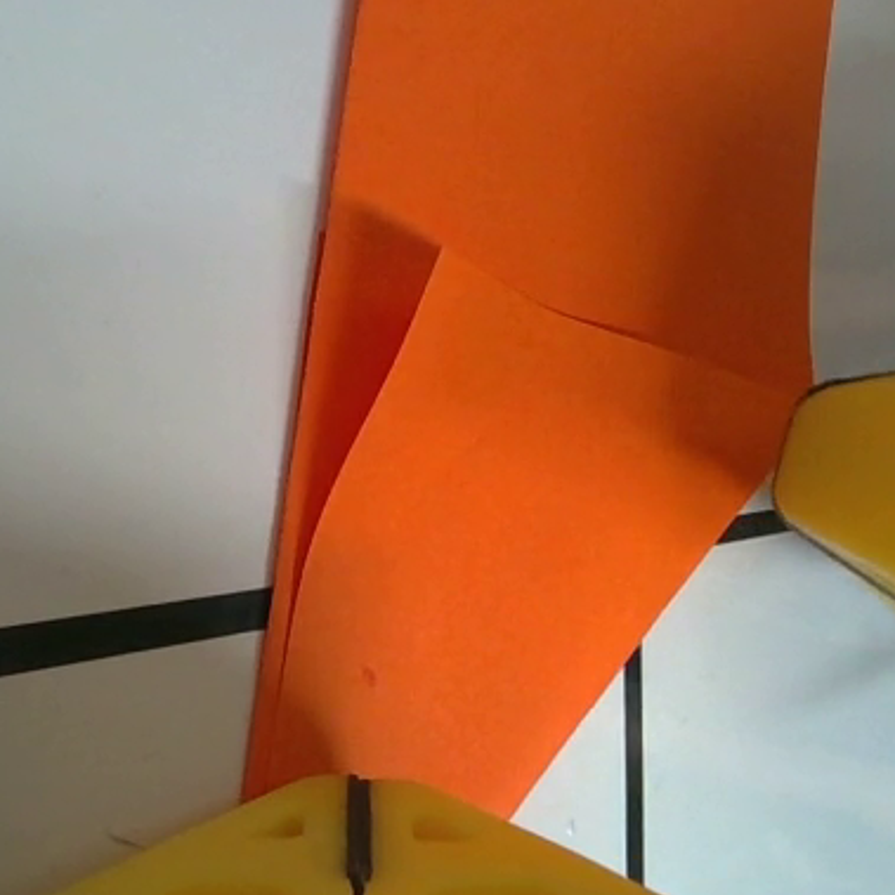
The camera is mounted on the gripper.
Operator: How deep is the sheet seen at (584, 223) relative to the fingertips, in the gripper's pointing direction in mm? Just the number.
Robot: 52
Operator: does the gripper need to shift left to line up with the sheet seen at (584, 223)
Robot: No.
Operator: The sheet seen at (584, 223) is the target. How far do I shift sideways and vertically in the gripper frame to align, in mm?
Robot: right by 28, up by 50
